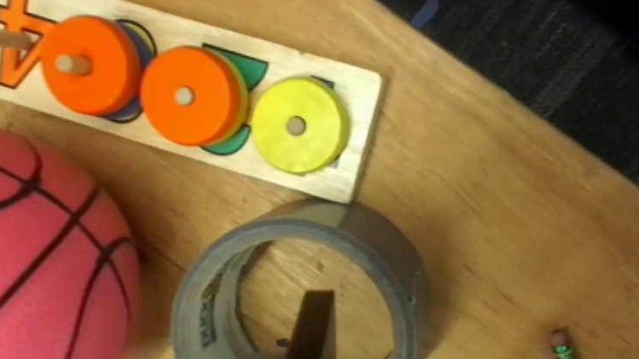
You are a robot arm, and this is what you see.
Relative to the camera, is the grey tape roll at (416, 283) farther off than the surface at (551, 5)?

no

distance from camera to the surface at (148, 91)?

It's about 24.6 cm away.

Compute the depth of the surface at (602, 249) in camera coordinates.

Roughly 23.6 cm.

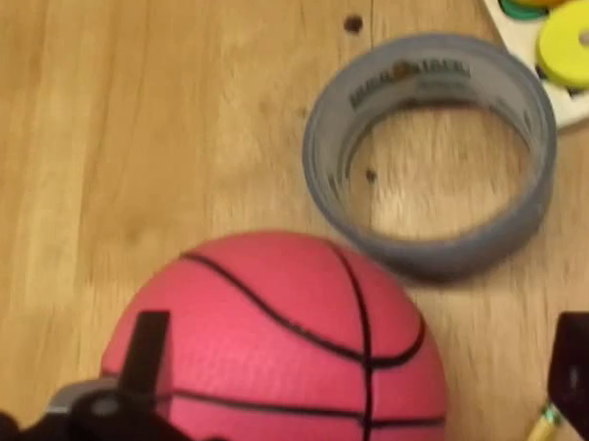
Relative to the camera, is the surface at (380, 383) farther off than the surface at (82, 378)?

no

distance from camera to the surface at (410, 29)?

It's about 32.9 cm away.

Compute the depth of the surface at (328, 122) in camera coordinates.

Roughly 28.8 cm.

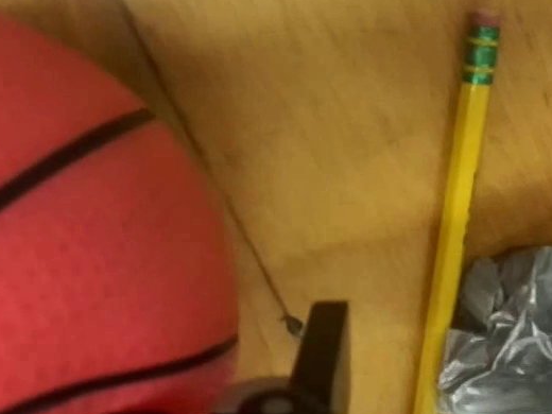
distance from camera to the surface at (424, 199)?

It's about 19.7 cm away.

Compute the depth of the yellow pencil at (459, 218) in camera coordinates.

Roughly 19.2 cm.

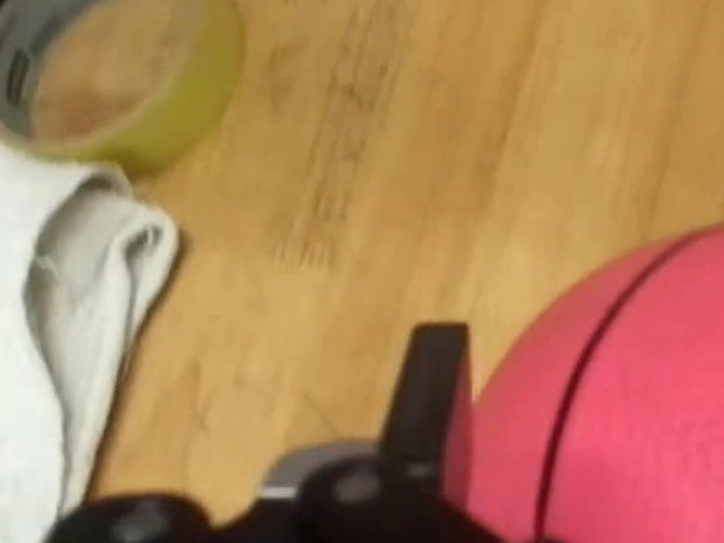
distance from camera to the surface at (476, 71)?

It's about 35.2 cm away.

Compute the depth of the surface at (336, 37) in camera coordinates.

Roughly 38.1 cm.

